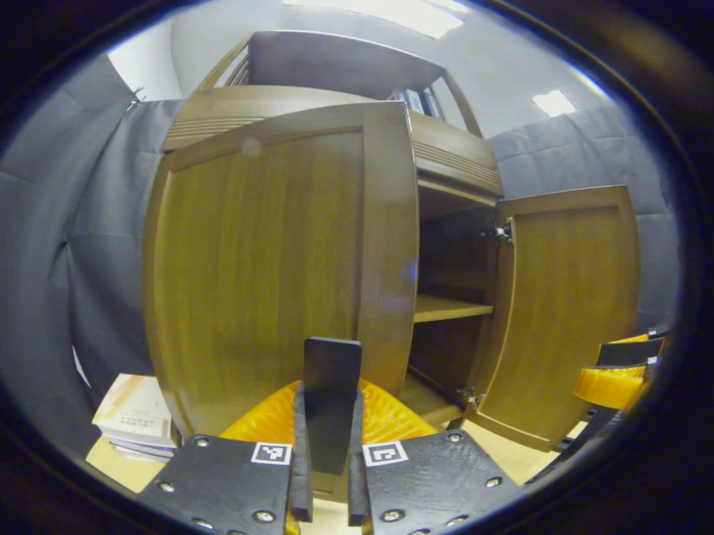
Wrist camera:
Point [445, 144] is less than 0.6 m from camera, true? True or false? True
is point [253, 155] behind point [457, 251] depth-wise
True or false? False
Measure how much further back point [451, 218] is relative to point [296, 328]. 0.423 m
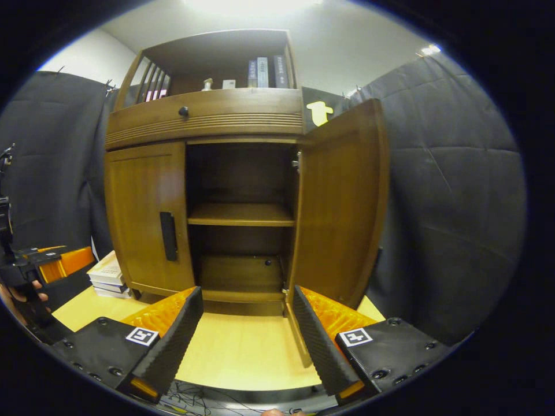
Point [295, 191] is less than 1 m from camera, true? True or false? True
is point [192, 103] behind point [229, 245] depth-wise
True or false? False
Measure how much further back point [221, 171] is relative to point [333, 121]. 0.479 m
